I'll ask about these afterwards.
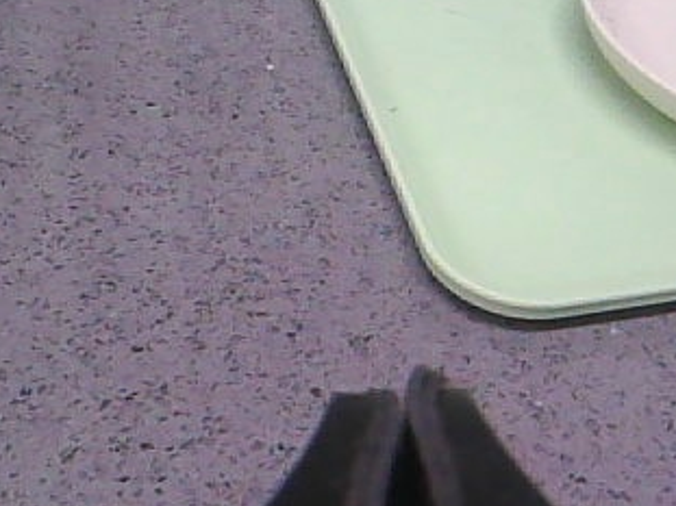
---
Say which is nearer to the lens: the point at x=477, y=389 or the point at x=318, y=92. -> point at x=477, y=389
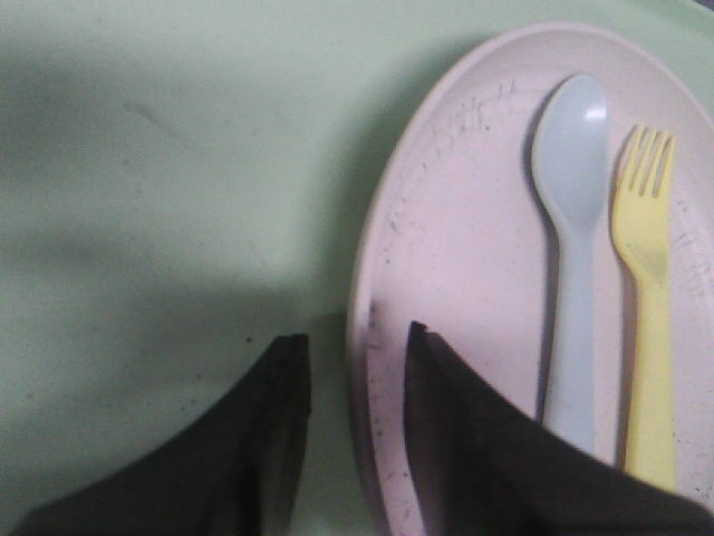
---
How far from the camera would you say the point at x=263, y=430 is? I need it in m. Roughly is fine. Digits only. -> 0.08
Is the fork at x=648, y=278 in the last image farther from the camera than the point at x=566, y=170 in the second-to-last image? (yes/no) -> No.
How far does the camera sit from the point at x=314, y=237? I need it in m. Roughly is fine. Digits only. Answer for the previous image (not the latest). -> 0.35
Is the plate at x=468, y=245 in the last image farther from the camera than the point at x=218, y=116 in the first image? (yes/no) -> No.
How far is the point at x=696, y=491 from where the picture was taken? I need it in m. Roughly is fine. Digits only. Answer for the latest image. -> 0.20
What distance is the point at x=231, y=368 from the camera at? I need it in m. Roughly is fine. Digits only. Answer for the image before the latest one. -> 0.31
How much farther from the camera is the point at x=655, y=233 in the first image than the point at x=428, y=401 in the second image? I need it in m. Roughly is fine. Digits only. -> 0.26
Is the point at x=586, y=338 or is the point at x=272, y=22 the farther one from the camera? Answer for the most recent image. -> point at x=586, y=338
